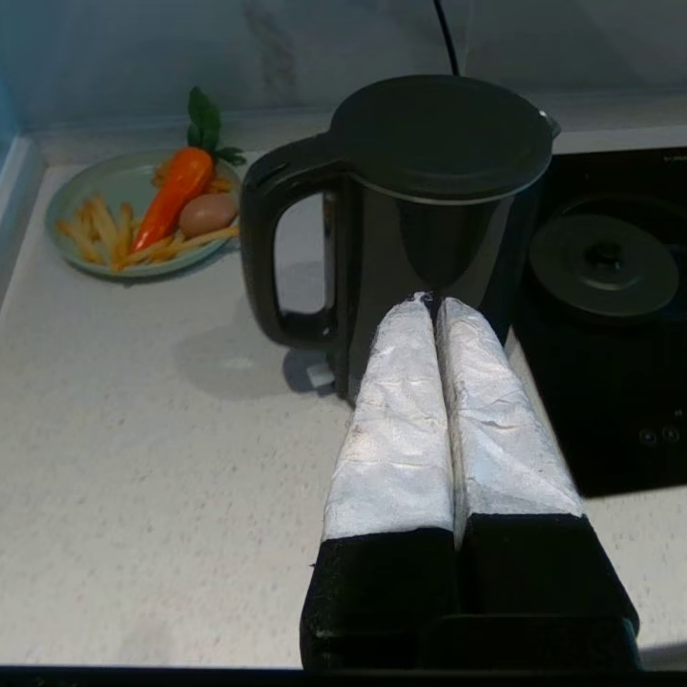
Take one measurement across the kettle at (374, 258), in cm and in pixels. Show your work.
Physical size ≈ 24.2 cm
Edges: (341, 395), (420, 75)
Size in the image = sqrt((420 - 341)^2 + (395 - 75)^2) = 330 px
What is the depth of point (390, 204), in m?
0.350
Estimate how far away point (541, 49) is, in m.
0.715
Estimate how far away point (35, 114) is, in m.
0.677
